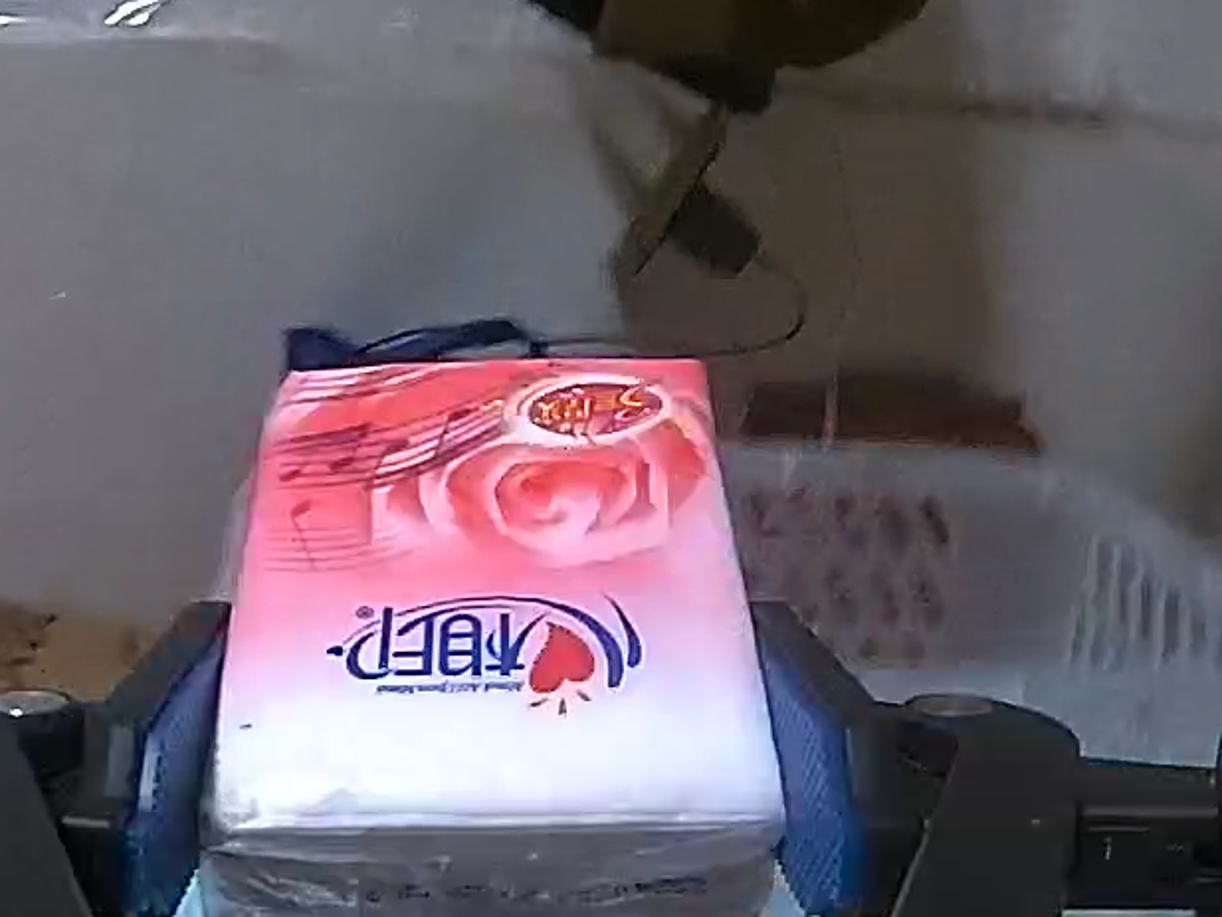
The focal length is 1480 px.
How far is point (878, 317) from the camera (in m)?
1.176
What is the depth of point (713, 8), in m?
0.885
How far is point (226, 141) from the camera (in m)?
1.066
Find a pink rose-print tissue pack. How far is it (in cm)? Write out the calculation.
Pixel: (490, 670)
Edges: (224, 662), (757, 662)
Size in the image = 757 - 224 = 533 px
Real size ~ 4.8 cm
Distance = focal length * real size / size in the image = 1480 * 4.8 / 533 = 13.3 cm
